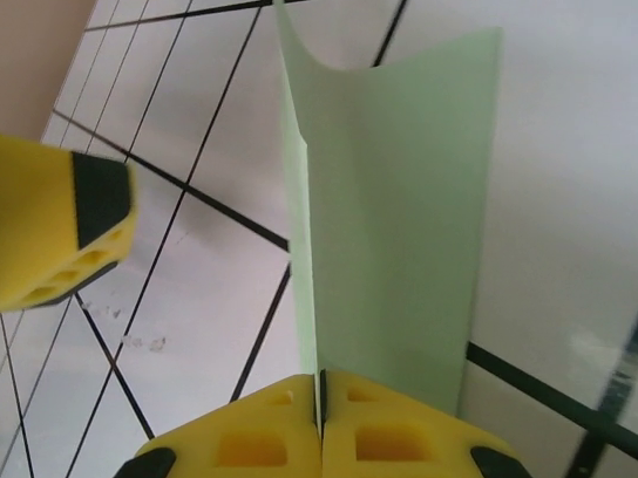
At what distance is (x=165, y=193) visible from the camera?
0.249 meters

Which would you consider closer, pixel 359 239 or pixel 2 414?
pixel 359 239

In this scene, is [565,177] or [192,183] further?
[192,183]

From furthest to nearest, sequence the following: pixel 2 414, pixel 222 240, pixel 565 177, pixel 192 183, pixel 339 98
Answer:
pixel 2 414, pixel 192 183, pixel 222 240, pixel 339 98, pixel 565 177

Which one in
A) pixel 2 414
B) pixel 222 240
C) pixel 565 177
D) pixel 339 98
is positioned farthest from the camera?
pixel 2 414

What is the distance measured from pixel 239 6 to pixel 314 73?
10.2 cm

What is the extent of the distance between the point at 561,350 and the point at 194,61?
250 millimetres

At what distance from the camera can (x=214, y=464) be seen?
6.2 centimetres

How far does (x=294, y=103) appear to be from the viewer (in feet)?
0.586

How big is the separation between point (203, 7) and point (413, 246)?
0.776 feet

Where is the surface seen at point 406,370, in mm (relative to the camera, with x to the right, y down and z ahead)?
(22, 33, 117)

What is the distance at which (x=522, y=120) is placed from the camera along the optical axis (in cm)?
11.4

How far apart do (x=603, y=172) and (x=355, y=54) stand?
98 mm

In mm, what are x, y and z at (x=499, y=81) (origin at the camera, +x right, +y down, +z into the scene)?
(47, -42, 121)

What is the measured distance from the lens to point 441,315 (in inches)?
4.52

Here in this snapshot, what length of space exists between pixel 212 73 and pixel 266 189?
10.3 cm

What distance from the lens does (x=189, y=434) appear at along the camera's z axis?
2.66 inches

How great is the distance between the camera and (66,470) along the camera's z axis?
0.249 metres

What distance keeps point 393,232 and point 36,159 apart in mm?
107

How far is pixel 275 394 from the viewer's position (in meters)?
0.080

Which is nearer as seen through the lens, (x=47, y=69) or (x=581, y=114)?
(x=581, y=114)

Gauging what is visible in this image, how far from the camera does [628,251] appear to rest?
0.299 feet

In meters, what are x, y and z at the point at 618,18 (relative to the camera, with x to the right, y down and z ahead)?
(0.068, -0.050, 0.103)
